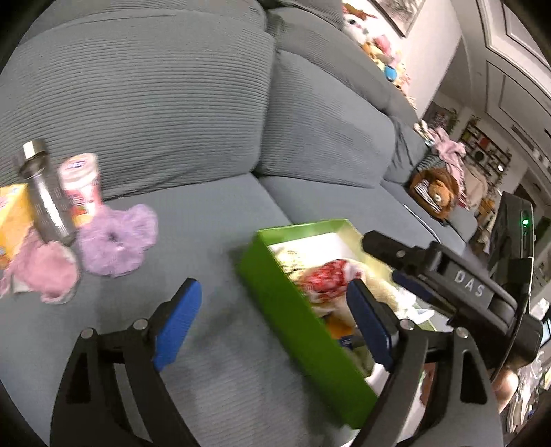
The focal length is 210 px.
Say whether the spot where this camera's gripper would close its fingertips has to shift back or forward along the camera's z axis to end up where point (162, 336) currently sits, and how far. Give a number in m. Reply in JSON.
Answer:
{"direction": "back", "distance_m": 0.062}

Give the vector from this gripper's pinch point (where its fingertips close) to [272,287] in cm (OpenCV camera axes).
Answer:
(-0.4, 3.2, 9.0)

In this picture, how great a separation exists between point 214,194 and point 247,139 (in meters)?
0.14

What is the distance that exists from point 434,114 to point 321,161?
13.899 feet

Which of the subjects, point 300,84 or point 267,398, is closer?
point 267,398

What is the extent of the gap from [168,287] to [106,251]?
0.295 ft

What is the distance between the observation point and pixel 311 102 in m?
0.45

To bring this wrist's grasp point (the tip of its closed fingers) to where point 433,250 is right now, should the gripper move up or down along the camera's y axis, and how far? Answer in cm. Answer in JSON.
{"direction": "up", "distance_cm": 2.1}

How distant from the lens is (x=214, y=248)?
292 millimetres

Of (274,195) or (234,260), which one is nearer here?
(234,260)

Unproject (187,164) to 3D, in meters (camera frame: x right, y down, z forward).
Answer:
(-0.158, -0.107, 0.344)

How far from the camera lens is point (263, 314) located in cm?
24.1

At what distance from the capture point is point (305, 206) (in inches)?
18.94

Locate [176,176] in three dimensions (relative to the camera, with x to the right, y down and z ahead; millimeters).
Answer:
(-180, -87, 344)

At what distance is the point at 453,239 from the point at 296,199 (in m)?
0.99

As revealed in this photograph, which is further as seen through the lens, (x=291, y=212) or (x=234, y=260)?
(x=291, y=212)

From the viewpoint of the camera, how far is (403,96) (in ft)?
3.04

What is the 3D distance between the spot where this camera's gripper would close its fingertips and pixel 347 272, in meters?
0.12

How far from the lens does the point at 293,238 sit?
0.962ft

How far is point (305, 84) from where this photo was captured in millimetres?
426

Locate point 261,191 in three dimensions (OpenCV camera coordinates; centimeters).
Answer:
(-3.2, -7.2, 45.7)

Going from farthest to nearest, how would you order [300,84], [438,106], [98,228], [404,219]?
[438,106] > [404,219] > [300,84] > [98,228]

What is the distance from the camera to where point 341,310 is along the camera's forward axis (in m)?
0.22

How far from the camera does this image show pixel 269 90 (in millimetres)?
388

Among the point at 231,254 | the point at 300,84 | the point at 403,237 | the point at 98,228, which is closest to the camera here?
the point at 98,228

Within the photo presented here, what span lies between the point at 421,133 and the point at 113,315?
1.67 m

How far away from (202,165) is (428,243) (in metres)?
0.77
